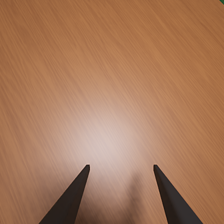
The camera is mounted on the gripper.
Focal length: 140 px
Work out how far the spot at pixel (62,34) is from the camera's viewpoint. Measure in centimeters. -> The spot at pixel (62,34) sits about 28.0 cm away.
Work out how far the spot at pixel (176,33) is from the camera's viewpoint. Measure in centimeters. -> The spot at pixel (176,33) sits about 33.2 cm away.
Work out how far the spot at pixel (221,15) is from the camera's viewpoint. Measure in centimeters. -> The spot at pixel (221,15) sits about 39.4 cm away.
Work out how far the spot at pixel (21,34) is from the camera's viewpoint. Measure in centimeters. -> The spot at pixel (21,34) sits about 26.7 cm away.
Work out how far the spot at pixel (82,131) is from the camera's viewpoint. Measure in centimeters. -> The spot at pixel (82,131) sits about 21.8 cm away.
